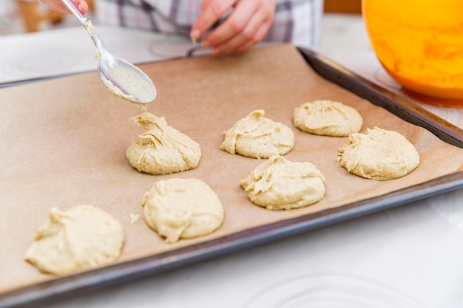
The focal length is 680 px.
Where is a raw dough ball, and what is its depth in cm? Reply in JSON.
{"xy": [75, 240], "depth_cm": 49.3}
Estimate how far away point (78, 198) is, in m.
0.570
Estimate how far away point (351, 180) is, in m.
0.593
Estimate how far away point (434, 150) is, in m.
0.614
